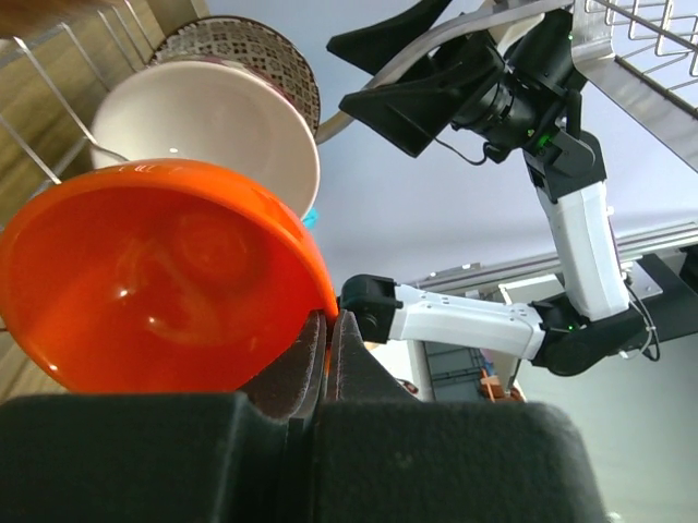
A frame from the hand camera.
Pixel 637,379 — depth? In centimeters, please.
272.0cm
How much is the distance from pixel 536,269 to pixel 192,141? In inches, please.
32.0in
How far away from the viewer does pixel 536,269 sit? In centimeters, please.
89.1cm
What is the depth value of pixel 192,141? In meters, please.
0.233m
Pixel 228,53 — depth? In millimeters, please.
266mm
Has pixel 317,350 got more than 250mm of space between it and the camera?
no
